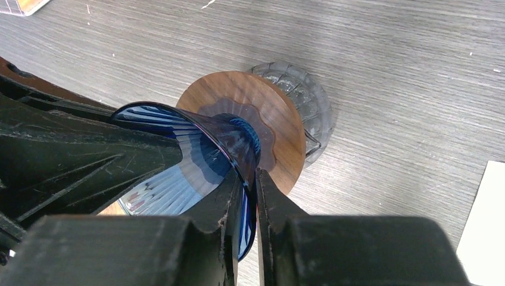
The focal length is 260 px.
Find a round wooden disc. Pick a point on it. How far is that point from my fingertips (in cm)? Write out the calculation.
Where the fingertips would meet: at (248, 173), depth ≈ 14.9 cm
Round wooden disc: at (239, 87), depth ≈ 16.2 cm
Forward = object depth − fingertip depth = 16.2 − 14.9 = 1.3 cm
Right of the fingertips ≈ -0.6 cm
Down from the fingertips ≈ -5.2 cm
Distance = √(forward² + right² + down²) = √(1.3² + (-0.6)² + (-5.2)²) = 5.4 cm
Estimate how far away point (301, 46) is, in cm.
24.3
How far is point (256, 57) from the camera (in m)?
0.263
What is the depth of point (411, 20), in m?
0.205
